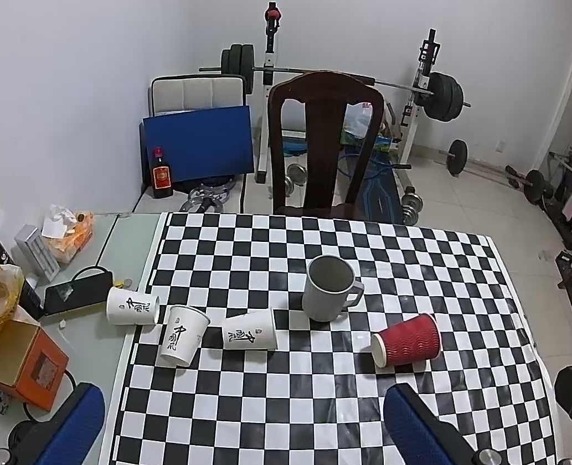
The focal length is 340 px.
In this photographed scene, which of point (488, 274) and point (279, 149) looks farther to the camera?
point (279, 149)

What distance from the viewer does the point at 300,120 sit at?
7.779ft

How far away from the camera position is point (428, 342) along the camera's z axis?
510mm

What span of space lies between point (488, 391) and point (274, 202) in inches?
38.83

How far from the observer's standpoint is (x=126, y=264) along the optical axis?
0.66m

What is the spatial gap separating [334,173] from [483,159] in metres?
2.25

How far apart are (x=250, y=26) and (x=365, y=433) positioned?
217.3cm

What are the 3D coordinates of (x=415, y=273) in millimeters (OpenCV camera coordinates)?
(285, 82, 713)

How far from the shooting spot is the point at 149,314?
1.749ft

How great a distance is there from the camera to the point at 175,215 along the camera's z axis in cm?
77.2

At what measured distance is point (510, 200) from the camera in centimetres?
252.1

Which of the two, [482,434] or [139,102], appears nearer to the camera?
[482,434]

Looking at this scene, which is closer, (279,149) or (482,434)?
(482,434)

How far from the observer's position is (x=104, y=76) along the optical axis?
33.12 inches

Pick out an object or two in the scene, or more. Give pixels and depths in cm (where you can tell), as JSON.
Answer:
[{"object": "barbell rack", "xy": [432, 87], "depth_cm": 191.7}, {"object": "orange box", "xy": [26, 365], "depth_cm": 36.7}, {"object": "dark wooden chair", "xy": [323, 143], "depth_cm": 117.3}, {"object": "checkered tablecloth", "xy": [267, 435], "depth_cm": 44.3}, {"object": "red ribbed paper cup", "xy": [405, 341], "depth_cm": 51.3}, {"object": "grey mug", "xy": [327, 288]}]

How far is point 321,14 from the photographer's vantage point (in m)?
1.86

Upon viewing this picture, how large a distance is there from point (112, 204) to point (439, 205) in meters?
2.07

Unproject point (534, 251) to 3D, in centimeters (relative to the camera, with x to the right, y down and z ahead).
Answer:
(188.8, 4.5, 209.1)
